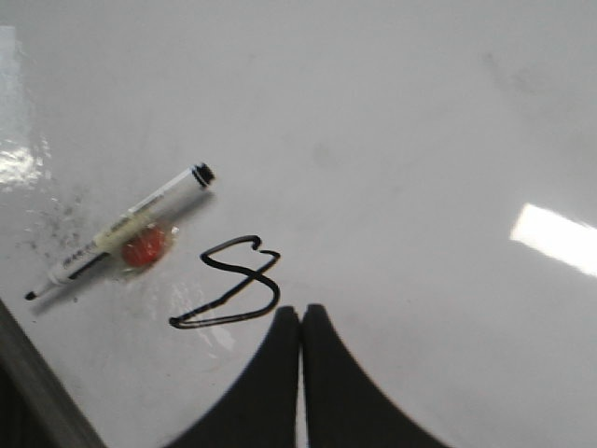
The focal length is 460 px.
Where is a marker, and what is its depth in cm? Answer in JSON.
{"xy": [189, 186], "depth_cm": 28.9}
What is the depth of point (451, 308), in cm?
22.3
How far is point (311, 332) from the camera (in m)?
0.095
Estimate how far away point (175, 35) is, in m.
0.387
